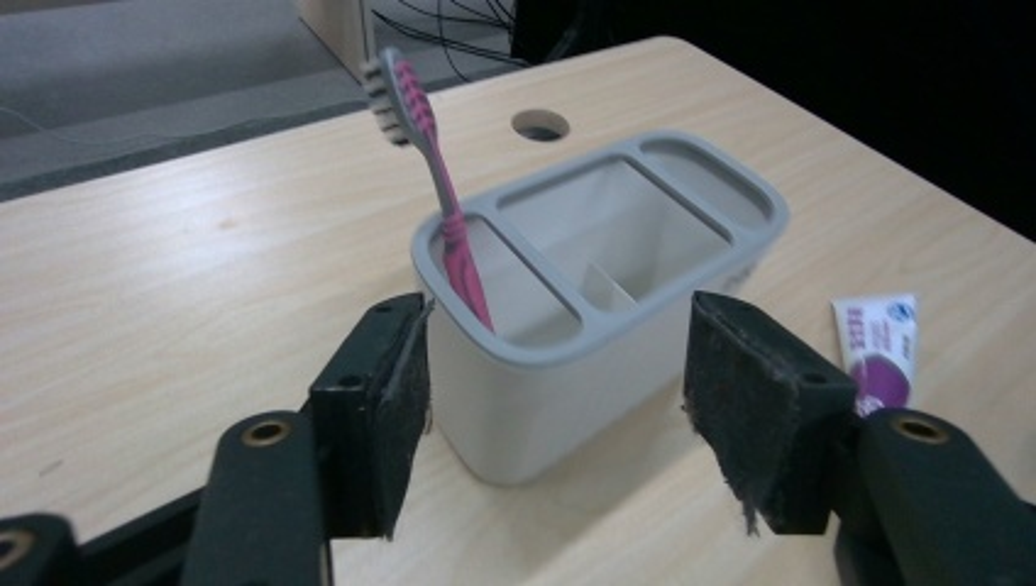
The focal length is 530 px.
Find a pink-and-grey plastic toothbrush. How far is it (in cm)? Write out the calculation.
Location: (401, 106)
Edges: (379, 57), (482, 289)
Size in pixels = √((482 − 379)² + (289 − 57)²) = 254 px
Physical size ≈ 8.6 cm
Depth = focal length × physical size ÷ size in pixels = 530 × 8.6 ÷ 254 = 17.9 cm
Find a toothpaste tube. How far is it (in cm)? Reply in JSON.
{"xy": [875, 321], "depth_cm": 31.0}
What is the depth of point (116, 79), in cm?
153.8
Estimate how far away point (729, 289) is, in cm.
21.8
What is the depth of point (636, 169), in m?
0.23
